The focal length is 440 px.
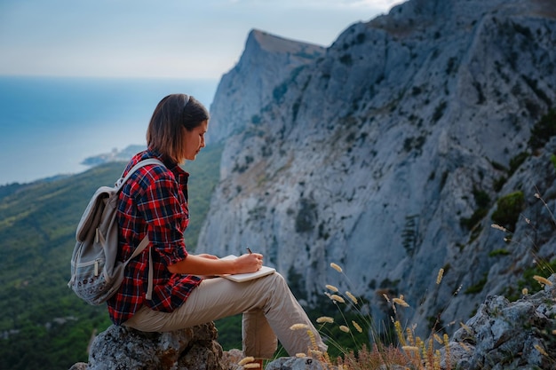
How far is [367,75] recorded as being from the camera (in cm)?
4619

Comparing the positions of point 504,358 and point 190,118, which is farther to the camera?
point 190,118

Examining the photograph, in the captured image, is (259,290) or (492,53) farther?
(492,53)

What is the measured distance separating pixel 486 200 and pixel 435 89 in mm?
14036

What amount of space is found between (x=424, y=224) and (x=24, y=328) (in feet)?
195

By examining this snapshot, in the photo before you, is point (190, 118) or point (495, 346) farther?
point (190, 118)

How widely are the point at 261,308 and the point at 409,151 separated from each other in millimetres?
31308

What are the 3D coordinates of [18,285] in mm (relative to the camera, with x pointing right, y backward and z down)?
(-47189, -79750, 18230)

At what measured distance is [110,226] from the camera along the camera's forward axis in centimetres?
426

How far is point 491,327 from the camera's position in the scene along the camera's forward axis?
3846 millimetres

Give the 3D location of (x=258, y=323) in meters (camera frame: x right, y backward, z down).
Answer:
(-0.22, -5.00, 1.58)

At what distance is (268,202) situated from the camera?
1807 inches

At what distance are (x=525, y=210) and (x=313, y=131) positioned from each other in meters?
35.3

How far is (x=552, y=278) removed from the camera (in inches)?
188

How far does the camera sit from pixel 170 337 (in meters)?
4.96

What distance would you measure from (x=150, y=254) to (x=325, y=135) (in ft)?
143

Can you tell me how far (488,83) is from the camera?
32.2 m

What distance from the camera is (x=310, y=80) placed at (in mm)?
53562

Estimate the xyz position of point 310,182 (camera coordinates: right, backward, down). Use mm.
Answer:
(3168, -42906, -260)

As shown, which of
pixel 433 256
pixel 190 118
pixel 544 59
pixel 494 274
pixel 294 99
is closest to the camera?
pixel 190 118

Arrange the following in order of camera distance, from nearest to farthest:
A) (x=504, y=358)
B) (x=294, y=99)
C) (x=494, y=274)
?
(x=504, y=358) → (x=494, y=274) → (x=294, y=99)

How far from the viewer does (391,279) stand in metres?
30.6

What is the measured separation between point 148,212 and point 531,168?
17.3 m
